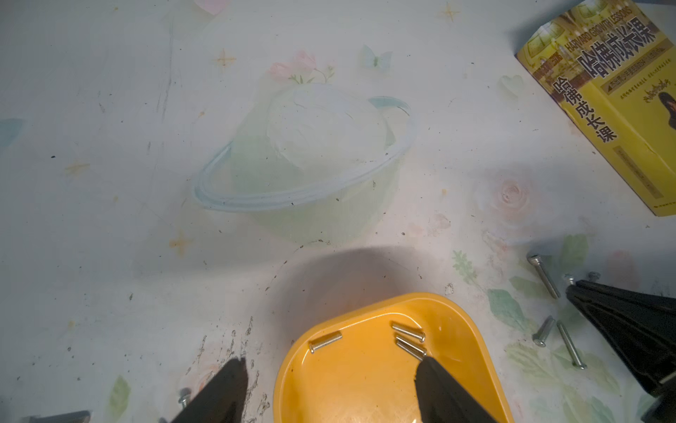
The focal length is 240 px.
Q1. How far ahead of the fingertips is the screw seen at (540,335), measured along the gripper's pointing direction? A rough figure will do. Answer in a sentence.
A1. Depth-wise, along the approach, the screw seen at (540,335) lies in front of the fingers by 12 cm.

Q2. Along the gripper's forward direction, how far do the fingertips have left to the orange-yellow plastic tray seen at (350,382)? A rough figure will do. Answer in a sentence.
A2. Projected onto the approach axis, the distance from the fingertips to the orange-yellow plastic tray seen at (350,382) comes to 8 cm.

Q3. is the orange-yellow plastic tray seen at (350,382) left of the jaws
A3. no

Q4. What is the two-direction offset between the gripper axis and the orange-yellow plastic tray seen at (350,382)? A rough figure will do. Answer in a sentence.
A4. To line the gripper up with the orange-yellow plastic tray seen at (350,382) in its own frame, it should move 2 cm to the right and 14 cm down.

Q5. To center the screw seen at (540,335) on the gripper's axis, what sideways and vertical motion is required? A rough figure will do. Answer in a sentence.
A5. In the gripper frame, pointing the fingers straight at the screw seen at (540,335) calls for a shift of 23 cm to the right and 13 cm down.

